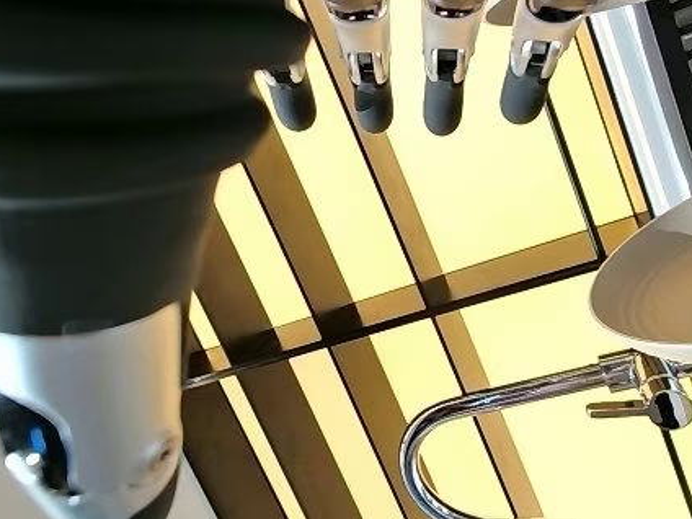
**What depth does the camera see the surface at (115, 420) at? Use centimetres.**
7.2

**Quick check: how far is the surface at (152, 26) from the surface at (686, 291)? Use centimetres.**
34.5

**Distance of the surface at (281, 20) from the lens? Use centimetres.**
6.3

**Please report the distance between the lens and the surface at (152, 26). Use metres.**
0.053

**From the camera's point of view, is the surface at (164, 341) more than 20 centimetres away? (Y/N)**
N

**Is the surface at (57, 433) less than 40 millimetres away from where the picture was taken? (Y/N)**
N

